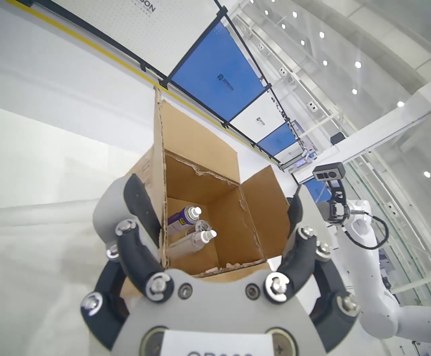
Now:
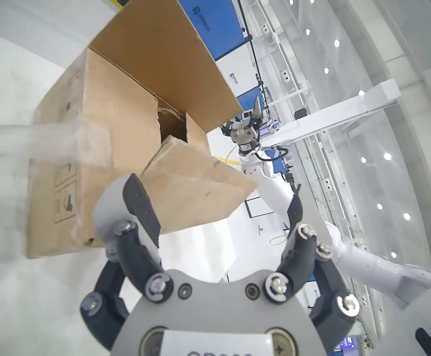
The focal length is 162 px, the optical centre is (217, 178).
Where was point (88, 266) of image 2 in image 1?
hidden
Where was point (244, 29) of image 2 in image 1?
[262, 78]
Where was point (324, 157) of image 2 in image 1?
[378, 179]
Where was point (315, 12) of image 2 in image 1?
[328, 44]
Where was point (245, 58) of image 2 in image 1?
[268, 101]
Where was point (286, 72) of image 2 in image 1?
[311, 103]
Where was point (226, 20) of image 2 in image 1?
[246, 77]
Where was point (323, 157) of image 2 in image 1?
[378, 179]
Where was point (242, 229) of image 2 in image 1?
hidden
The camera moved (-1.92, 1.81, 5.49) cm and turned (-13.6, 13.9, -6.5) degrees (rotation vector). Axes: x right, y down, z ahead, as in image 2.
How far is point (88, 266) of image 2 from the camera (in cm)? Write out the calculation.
Match in image 1: hidden, so can't triangulate
Estimated depth ≈ 25.0 cm
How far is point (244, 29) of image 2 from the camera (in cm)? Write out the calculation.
Match in image 1: (262, 78)
Lens distortion: too large to triangulate
Estimated depth ≈ 224.0 cm
